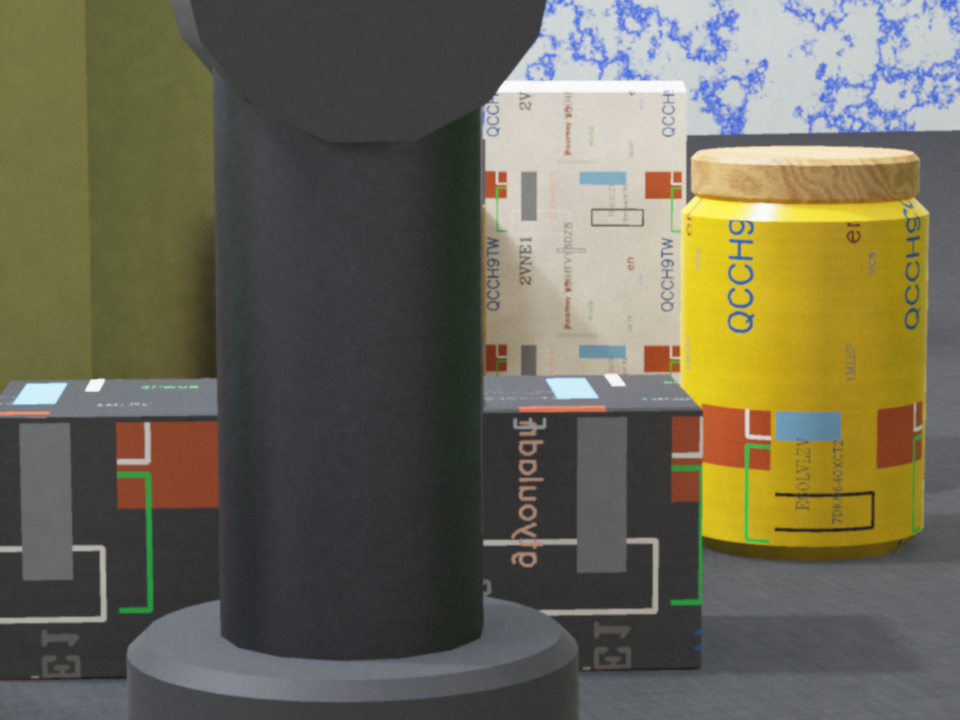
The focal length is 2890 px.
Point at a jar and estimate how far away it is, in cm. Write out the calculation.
Pixel: (807, 348)
Edges: (802, 560), (805, 147)
Span in the image = √((805 − 802)² + (560 − 147)²) = 413 px
True span ≈ 13.8 cm
Depth = focal length × true span ÷ span in the image = 2890 × 13.8 ÷ 413 = 96.6 cm
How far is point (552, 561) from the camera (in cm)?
79.4
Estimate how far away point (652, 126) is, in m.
1.068
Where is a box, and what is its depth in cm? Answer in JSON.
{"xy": [584, 227], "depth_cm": 107.4}
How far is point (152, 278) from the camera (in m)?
0.966
